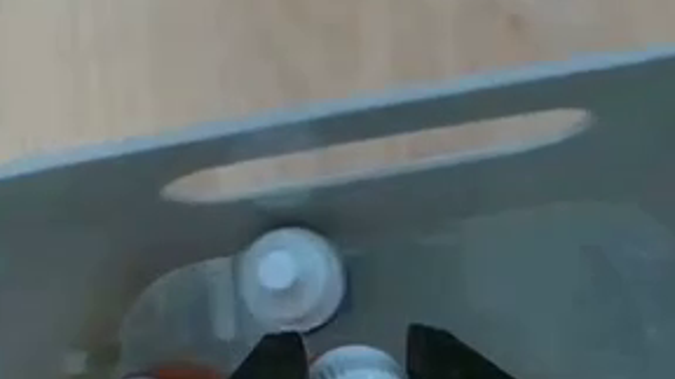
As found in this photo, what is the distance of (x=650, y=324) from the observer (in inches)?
5.89

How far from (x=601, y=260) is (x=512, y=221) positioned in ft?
0.062

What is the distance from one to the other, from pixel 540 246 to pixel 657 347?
0.095 feet

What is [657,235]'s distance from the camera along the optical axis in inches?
5.92

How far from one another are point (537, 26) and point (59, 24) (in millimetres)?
105

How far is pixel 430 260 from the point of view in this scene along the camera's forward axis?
145mm

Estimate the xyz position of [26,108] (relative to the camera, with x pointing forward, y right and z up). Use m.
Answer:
(0.167, -0.070, 0.018)

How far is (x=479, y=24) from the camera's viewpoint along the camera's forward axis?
6.42 inches

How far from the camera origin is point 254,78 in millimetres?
164

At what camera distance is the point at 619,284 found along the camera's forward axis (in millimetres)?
151

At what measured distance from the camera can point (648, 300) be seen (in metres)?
0.150

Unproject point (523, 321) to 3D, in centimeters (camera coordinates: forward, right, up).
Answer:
(15.1, 3.6, -2.6)

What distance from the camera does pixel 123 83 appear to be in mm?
166

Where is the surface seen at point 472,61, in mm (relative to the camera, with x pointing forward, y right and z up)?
(162, 28, 26)

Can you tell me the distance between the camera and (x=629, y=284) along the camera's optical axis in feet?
0.494
